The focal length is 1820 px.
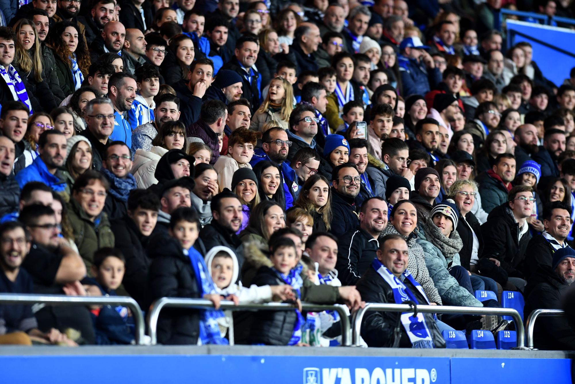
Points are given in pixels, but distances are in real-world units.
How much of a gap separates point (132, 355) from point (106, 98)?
5208mm

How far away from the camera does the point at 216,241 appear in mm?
13586

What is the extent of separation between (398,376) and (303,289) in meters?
1.52

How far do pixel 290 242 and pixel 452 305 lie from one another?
4.21 metres

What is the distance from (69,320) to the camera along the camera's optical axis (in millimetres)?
10383

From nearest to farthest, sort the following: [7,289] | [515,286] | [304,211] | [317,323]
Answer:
[7,289] → [317,323] → [304,211] → [515,286]

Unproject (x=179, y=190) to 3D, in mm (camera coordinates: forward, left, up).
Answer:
(13531, 800, 13)

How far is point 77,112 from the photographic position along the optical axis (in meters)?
16.6

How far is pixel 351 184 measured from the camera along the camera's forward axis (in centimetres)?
1855

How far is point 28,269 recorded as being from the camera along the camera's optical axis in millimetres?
10687

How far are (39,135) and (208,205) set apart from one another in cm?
163

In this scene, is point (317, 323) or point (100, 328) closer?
point (100, 328)

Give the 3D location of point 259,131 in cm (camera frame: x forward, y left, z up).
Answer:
(2033, 31, 68)

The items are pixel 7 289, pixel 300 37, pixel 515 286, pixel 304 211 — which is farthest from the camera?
pixel 300 37

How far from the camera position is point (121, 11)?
2355 centimetres

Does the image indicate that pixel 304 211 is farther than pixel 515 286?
No

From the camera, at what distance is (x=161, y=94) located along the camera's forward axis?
61.2 feet

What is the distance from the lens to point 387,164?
21.5m

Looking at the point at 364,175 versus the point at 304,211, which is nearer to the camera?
the point at 304,211

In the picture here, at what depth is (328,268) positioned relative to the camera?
1424 cm

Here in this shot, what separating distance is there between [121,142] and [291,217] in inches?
75.5

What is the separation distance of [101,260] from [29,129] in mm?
3476

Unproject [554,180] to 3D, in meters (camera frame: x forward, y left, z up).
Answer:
(23.12, -3.39, 0.15)
